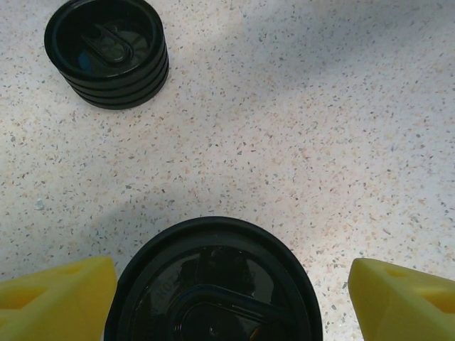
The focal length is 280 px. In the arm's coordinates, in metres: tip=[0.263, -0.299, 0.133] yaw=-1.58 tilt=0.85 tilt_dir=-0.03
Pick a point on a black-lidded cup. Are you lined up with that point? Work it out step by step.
Black-lidded cup: pixel (214, 278)
Going straight down, the gripper lands at: (229, 273)
Gap right in the picture ≈ -0.007 m
Gap up in the picture ≈ -0.003 m
Picture right, in the arm's axes = (cos(yaw), sin(yaw)) = (cos(-1.58), sin(-1.58)) = (-0.009, -1.000)
Picture up, in the arm's axes = (-sin(yaw), cos(yaw)) = (1.000, -0.009)
Move = gap right × picture right + gap up × picture up = -0.007 × (-0.009, -1.000) + (-0.003) × (1.000, -0.009) = (-0.003, 0.007) m
New position = tip + move = (0.263, -0.299) + (-0.003, 0.007) = (0.260, -0.292) m
Distance to move = √((-0.003)² + 0.007²) = 0.008 m
Lined up (within 0.02 m)? 0.008 < 0.02, so yes
